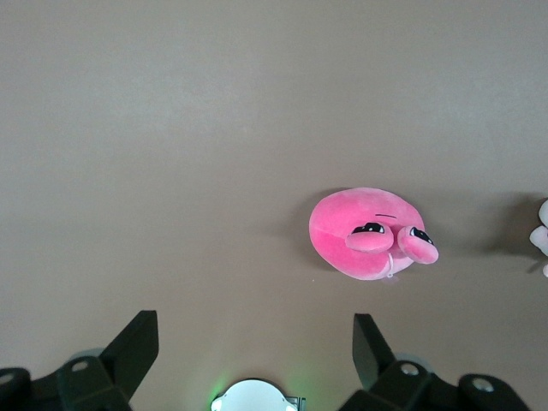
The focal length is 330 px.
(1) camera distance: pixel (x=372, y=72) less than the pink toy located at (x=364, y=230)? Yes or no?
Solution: No.
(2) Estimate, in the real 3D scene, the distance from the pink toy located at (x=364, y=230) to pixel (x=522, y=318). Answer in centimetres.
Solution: Roughly 45.0 cm.
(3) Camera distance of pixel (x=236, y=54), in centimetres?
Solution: Somewhere near 59.0 cm.
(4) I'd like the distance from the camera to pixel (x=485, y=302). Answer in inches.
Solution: Close to 25.6 in.
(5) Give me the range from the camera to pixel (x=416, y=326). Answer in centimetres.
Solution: 67.0 cm from the camera.
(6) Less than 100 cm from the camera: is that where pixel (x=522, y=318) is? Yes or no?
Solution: Yes.
